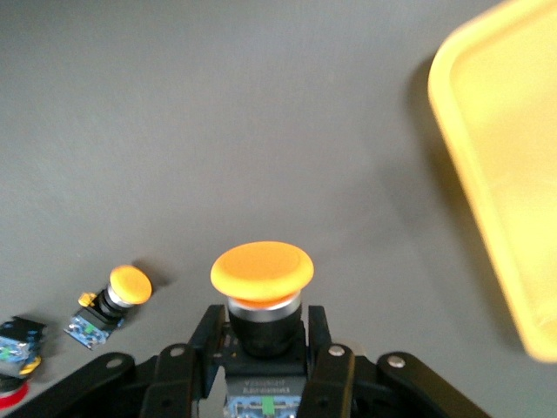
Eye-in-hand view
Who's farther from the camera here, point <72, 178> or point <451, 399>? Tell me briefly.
The more distant is point <72, 178>.
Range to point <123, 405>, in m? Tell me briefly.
0.104m or so.
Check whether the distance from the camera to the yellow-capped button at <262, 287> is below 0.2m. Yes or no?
Yes
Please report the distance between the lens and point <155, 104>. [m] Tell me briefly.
Point <155, 104> sits about 0.278m away.
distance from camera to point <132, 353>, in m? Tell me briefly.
Around 0.346m.
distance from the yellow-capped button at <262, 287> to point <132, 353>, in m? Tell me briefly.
About 0.300m apart.
